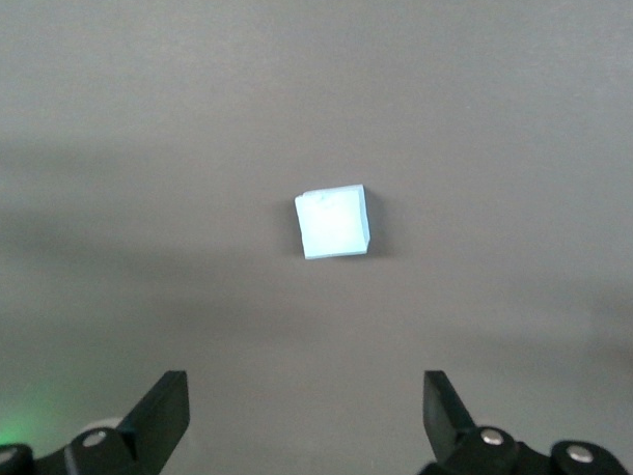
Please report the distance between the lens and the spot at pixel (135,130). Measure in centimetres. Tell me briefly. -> It's roughly 44.3 centimeters from the lens.
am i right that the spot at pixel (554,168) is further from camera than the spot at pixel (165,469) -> No.
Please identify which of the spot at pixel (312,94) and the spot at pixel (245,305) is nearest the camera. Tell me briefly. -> The nearer one is the spot at pixel (312,94).
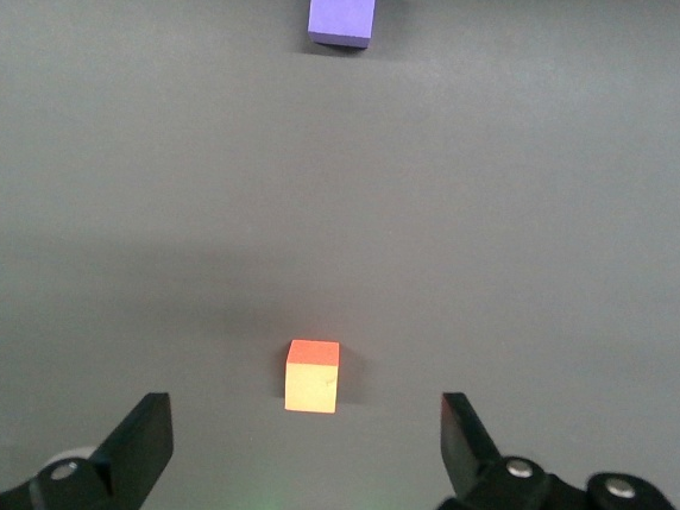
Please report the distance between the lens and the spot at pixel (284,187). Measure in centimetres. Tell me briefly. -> It's roughly 53.9 centimeters from the lens.
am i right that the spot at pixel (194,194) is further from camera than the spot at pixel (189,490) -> No.
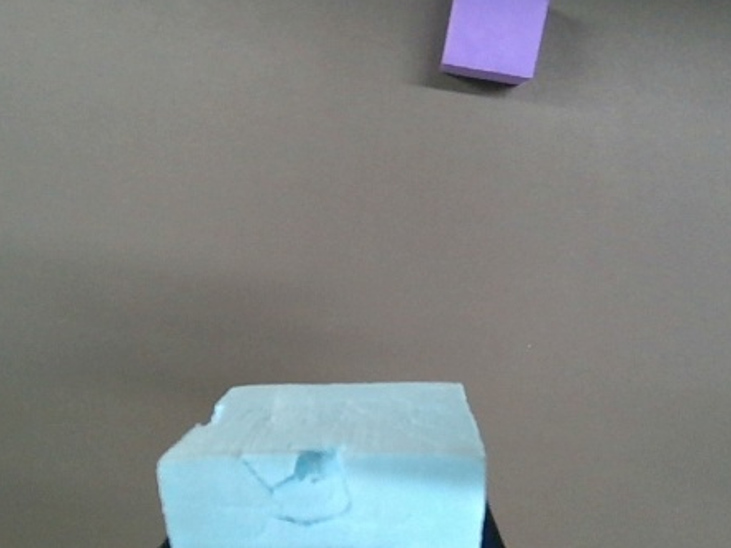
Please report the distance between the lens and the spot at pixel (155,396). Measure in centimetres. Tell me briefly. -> It's roughly 56.8 centimeters from the lens.
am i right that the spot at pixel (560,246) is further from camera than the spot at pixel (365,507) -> Yes.
